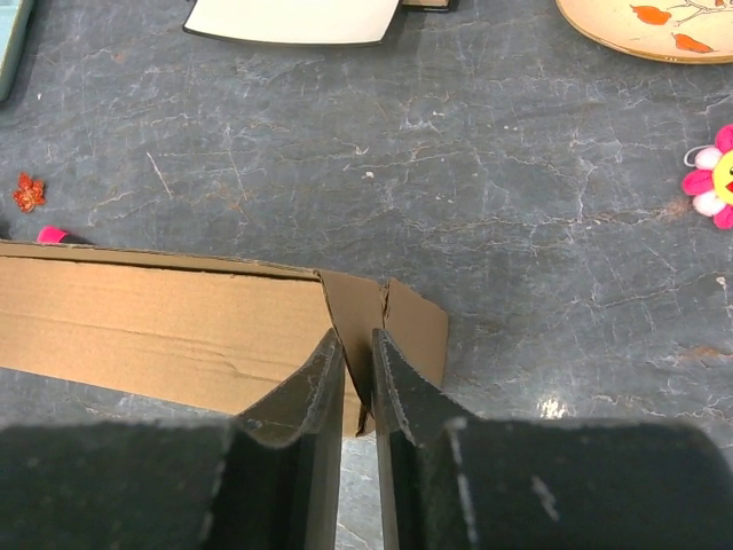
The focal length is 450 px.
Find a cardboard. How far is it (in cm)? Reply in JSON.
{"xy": [207, 332], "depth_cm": 19.4}
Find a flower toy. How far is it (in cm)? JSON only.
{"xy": [708, 183], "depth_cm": 29.1}
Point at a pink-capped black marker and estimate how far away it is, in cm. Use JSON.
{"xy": [47, 234], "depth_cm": 47.8}
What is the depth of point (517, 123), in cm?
35.4
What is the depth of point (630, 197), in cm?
32.0
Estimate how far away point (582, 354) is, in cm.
31.3
